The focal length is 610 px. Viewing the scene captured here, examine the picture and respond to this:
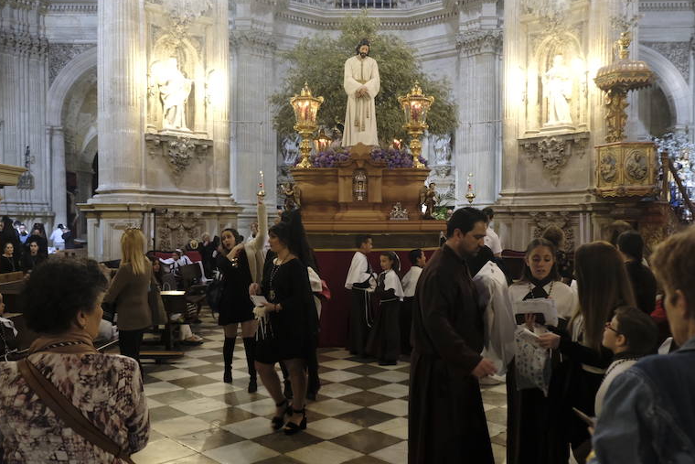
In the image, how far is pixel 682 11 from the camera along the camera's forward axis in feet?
67.9

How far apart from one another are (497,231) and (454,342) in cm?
1222

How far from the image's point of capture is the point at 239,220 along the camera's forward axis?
19.6 m

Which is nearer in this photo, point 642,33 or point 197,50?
point 197,50

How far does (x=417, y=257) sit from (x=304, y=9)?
57.5 feet

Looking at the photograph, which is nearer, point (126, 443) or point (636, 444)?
point (636, 444)

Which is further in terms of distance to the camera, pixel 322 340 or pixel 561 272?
pixel 322 340

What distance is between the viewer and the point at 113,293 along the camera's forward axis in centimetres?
563

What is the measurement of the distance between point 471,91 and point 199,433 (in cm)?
1768

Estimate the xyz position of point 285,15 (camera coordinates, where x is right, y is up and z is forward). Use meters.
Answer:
(-2.22, 7.80, 22.15)

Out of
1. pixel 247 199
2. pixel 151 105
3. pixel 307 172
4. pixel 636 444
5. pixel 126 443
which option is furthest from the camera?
pixel 247 199

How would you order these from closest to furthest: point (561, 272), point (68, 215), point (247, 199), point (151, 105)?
point (561, 272)
point (151, 105)
point (247, 199)
point (68, 215)

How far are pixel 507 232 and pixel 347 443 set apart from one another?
35.2 ft

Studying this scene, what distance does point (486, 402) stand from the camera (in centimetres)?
583

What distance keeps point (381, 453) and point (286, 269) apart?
5.13ft

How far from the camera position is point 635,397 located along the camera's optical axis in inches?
49.8

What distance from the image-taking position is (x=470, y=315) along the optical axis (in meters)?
3.41

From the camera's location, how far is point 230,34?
19.9 metres

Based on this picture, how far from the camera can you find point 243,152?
20.2 m

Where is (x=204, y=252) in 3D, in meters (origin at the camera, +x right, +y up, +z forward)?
(-2.93, -0.41, 12.54)

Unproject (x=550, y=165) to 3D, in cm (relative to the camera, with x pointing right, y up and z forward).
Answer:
(467, 153, 1401)

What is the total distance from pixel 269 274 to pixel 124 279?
58.2 inches

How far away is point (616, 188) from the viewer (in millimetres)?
11849
